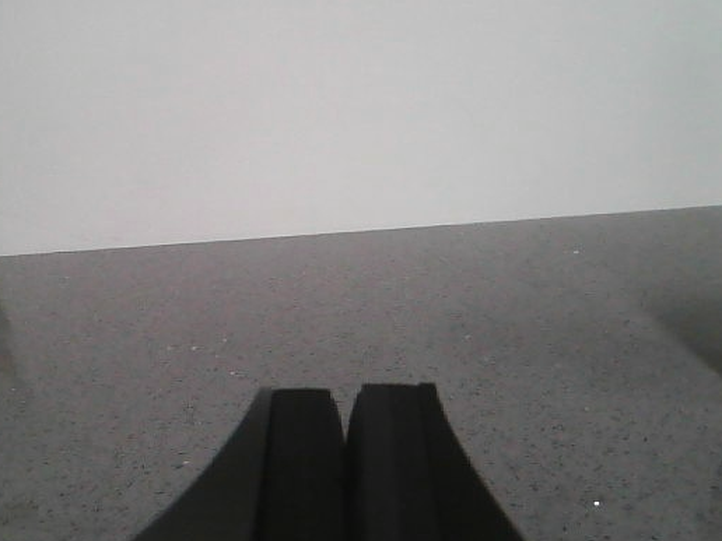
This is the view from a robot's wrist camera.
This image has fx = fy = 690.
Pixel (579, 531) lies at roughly 29.1 cm from the camera.
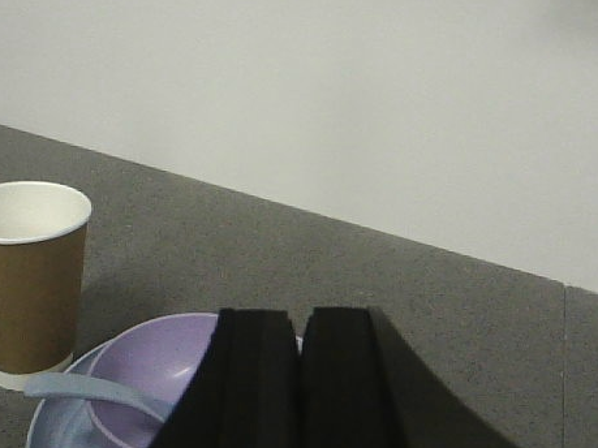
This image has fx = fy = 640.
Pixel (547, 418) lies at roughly 51.5 cm from the camera.
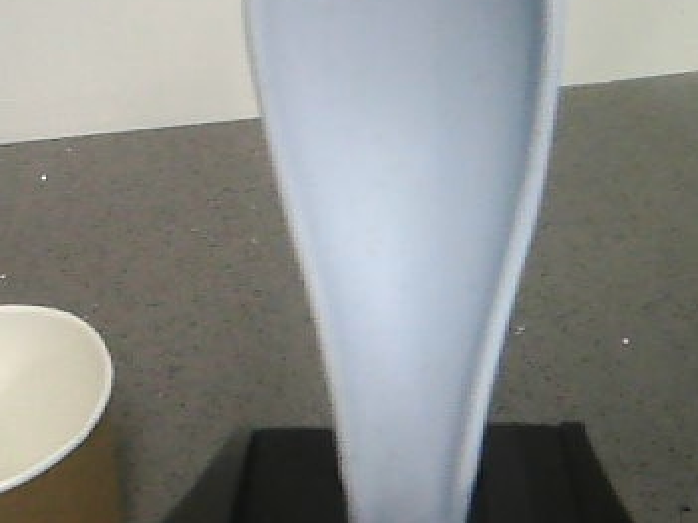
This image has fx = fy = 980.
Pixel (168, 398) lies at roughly 50.5 cm from the camera.
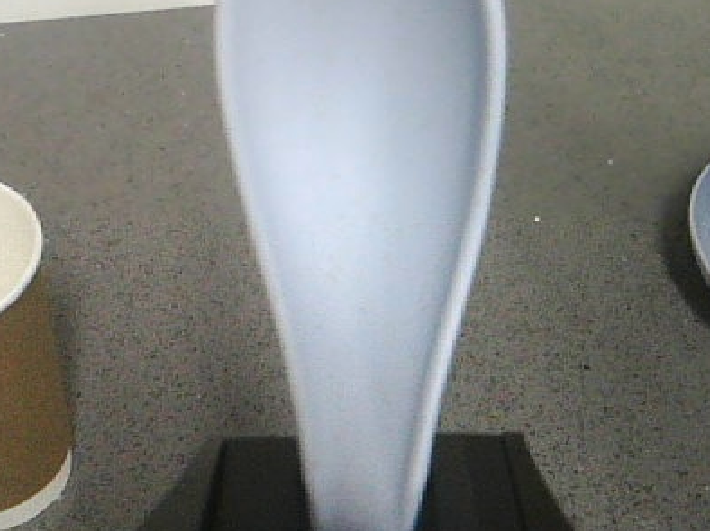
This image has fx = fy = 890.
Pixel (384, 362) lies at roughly 11.1 cm from the camera.
